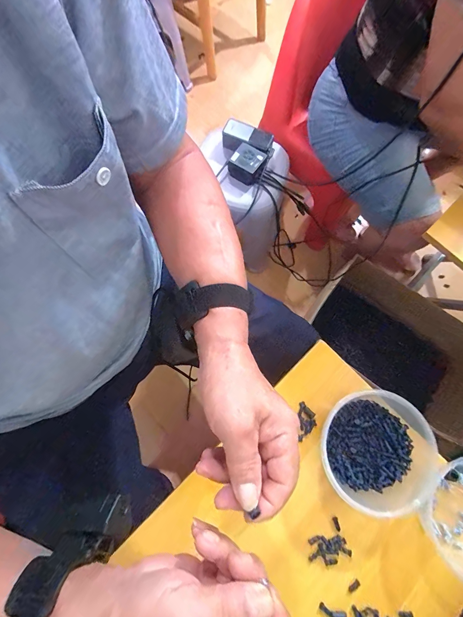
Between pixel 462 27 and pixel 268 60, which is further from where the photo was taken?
pixel 268 60

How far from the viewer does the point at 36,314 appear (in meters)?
0.224

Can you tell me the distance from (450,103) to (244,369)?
66.2cm

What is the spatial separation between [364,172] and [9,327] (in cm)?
74.1

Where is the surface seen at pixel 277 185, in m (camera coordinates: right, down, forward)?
(0.128, -0.342, 0.804)

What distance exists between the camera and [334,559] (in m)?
0.367

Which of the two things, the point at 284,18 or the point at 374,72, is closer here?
the point at 374,72

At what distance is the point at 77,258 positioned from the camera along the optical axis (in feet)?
0.760

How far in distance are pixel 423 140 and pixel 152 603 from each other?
85.6 cm

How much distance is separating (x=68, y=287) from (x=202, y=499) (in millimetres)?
377

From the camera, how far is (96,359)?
302 millimetres

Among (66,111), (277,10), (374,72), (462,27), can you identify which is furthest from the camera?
(277,10)

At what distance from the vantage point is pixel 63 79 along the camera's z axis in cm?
16.7

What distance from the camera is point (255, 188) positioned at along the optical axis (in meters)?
0.791

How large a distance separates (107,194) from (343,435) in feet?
1.300

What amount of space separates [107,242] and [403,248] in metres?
0.689

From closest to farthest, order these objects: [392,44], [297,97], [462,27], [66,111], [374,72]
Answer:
[66,111], [462,27], [392,44], [374,72], [297,97]

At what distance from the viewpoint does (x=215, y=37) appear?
144.2 cm

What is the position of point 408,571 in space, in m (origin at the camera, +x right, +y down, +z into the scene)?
(0.225, 0.333, 0.367)

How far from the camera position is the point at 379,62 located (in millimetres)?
617

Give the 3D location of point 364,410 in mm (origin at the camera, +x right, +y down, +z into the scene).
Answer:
(182, 140, 397)

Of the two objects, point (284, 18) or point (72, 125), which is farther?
point (284, 18)

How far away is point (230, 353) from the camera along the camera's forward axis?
9.26 inches
